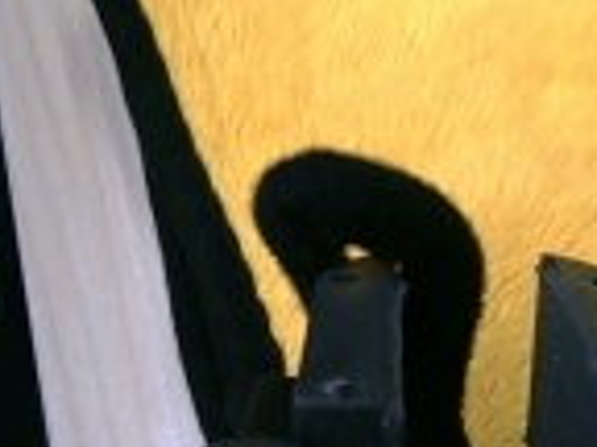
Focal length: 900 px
Q1. point column 43, row 31 or point column 491, row 324 nearer to camera
A. point column 491, row 324 B. point column 43, row 31
A1. A.

Q2. How much distance lies between point column 6, row 349 and point column 487, row 47, point to point?
A. 188 mm B. 311 mm
A2. A.

Q3. In this image, which is closer: point column 487, row 47 or point column 6, row 349?
A. point column 6, row 349 B. point column 487, row 47
A3. B.

Q4. Depth reading at point column 205, row 18?
A. 218 mm B. 411 mm
A4. A.

Q5. How far apart are point column 14, row 436 and point column 491, row 324 in real space, point to point?
A. 369 mm B. 88 mm C. 180 mm D. 43 mm
A5. C.

